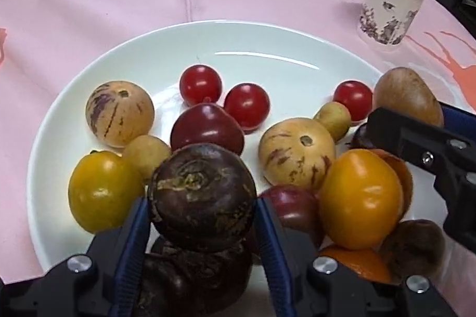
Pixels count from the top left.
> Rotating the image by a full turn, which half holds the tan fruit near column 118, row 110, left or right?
left
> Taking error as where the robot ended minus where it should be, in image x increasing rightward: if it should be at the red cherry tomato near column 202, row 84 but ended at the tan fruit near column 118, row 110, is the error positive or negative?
negative
